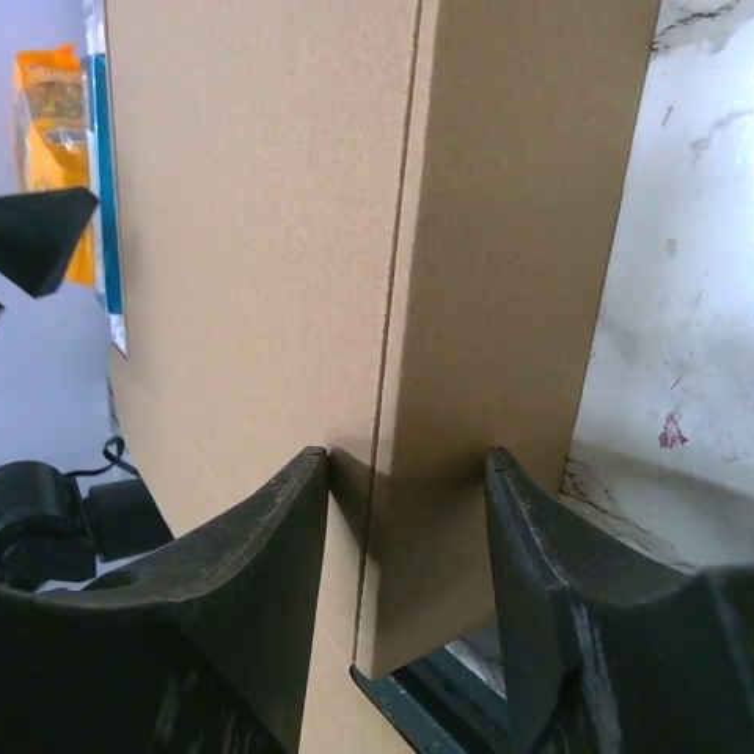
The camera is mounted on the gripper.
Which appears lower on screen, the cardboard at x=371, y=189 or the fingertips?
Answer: the fingertips
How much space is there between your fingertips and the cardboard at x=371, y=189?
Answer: 6.4 cm
